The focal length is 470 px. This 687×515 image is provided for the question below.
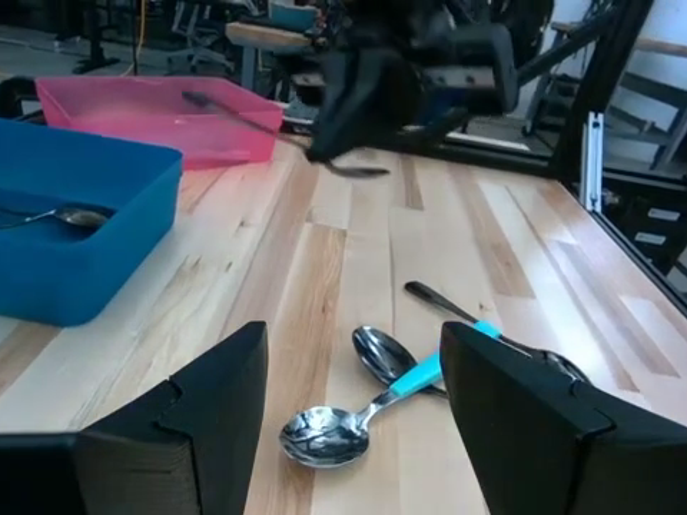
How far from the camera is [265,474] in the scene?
0.742ft

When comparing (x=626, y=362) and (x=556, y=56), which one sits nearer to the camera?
(x=626, y=362)

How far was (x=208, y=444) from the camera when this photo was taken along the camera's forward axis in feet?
0.204

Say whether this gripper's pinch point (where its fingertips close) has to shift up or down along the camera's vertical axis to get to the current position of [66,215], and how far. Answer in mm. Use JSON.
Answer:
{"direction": "up", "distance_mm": 55}

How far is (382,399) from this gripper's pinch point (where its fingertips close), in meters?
0.175

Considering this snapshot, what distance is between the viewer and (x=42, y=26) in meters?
4.271

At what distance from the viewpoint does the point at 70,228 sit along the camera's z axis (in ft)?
1.238

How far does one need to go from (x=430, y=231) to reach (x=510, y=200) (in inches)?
7.06

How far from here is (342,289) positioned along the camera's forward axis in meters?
0.379

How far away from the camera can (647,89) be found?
12.358ft

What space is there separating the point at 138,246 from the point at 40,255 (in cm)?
8.4

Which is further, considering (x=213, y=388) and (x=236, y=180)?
(x=236, y=180)

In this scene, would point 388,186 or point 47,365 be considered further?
point 388,186

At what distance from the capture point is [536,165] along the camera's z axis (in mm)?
738

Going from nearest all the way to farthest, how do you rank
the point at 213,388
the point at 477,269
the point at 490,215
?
the point at 213,388 < the point at 477,269 < the point at 490,215

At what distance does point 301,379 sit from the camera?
11.26 inches

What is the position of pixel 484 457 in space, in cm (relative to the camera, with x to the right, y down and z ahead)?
(2.6, 3.7, 8.6)

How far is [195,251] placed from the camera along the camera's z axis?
388 millimetres

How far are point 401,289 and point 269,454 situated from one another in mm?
194

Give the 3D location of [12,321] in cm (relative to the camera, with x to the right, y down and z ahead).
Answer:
(-21.1, 4.1, 27.9)

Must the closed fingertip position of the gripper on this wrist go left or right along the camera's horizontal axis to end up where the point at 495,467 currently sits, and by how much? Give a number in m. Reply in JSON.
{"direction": "right", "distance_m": 0.024}

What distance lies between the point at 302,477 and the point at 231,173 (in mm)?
396

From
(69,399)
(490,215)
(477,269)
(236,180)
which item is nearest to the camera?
(69,399)

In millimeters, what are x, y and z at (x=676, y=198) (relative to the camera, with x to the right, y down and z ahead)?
(510, -91, 743)

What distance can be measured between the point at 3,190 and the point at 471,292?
44.1cm

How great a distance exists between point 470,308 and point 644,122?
428.3 cm

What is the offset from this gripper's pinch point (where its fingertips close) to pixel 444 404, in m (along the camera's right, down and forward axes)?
(0.059, 0.070, 0.179)
